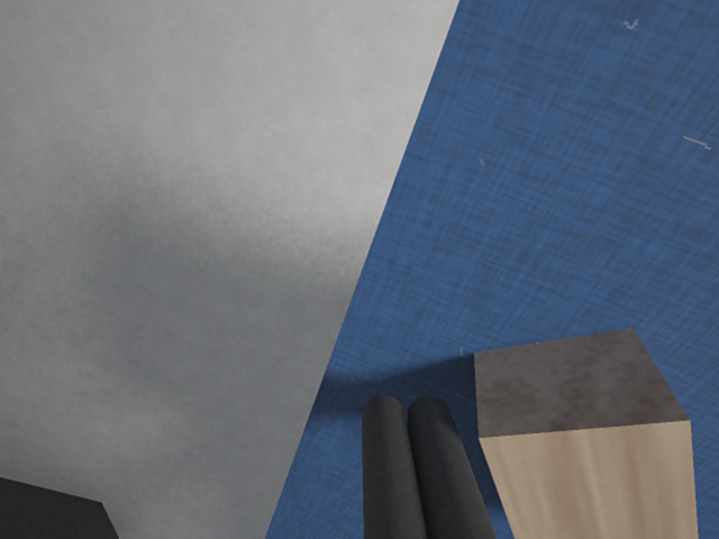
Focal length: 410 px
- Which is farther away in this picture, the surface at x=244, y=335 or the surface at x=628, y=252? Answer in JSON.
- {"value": "surface at x=244, y=335"}
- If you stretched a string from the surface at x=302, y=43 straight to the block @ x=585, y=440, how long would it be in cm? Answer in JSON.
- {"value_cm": 77.5}
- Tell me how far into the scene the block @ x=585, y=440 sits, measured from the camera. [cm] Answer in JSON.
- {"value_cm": 9.8}
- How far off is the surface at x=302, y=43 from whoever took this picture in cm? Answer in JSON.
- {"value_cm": 71.6}
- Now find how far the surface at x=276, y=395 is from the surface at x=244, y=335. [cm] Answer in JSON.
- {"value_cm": 22.1}
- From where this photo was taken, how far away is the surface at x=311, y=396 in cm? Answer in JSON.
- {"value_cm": 114.5}
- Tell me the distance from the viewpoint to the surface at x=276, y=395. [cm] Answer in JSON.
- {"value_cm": 117.3}
